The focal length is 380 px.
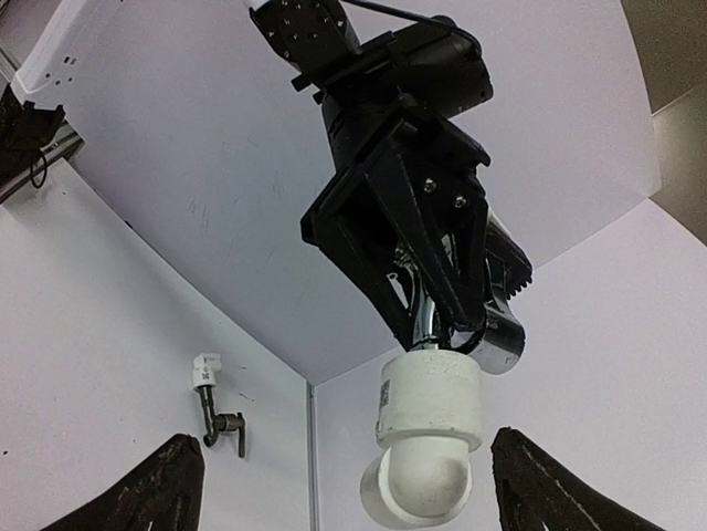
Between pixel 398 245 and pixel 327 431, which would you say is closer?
pixel 398 245

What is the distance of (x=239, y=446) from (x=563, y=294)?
2.192 feet

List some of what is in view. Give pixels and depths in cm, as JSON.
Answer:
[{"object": "silver faucet", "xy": [423, 315], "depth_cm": 14.8}]

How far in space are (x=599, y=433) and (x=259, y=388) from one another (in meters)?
0.613

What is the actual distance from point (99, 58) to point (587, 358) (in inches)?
37.80

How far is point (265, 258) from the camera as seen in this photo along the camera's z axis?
0.695 meters

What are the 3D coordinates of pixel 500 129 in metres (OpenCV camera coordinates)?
(0.264, -0.232, 0.584)

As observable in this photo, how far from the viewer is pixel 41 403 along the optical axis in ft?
1.033

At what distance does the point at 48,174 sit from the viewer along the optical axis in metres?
0.466

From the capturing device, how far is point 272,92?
529mm

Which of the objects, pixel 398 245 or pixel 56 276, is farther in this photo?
pixel 56 276

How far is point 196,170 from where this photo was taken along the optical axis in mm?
586

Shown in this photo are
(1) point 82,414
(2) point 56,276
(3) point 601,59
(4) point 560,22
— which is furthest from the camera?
(3) point 601,59

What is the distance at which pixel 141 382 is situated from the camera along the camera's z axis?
47.0cm

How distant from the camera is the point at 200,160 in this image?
578 mm

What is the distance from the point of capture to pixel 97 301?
46.5 centimetres

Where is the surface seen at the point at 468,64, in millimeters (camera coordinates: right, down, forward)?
(80, -131, 216)

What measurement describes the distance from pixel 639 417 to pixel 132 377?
75.5 centimetres
